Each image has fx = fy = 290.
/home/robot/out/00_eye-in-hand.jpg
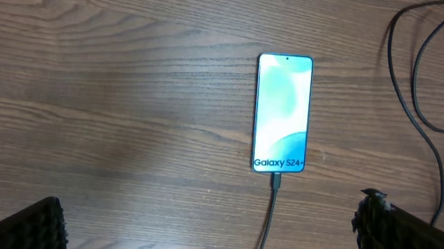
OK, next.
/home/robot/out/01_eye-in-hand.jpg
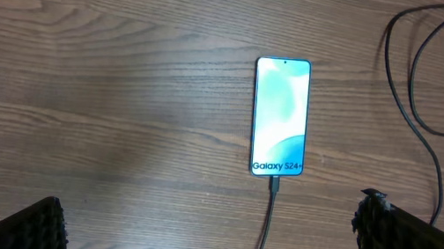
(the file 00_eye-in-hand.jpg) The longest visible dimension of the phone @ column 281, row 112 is 0.155 meters.
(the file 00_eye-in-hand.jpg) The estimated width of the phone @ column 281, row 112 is 0.074 meters.
